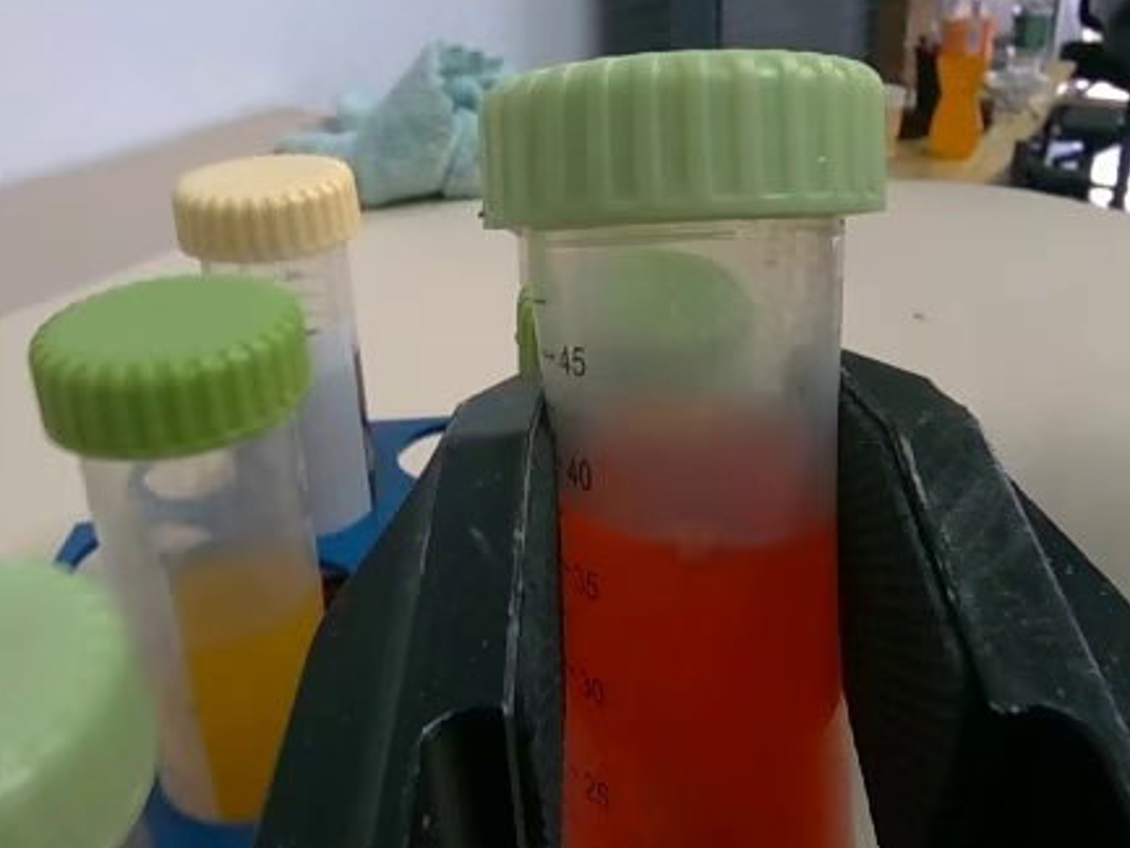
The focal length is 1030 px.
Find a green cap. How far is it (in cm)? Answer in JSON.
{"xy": [178, 366], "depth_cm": 12.6}
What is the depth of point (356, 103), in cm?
67.8
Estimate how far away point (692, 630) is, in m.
0.08
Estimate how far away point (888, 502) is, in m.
0.07
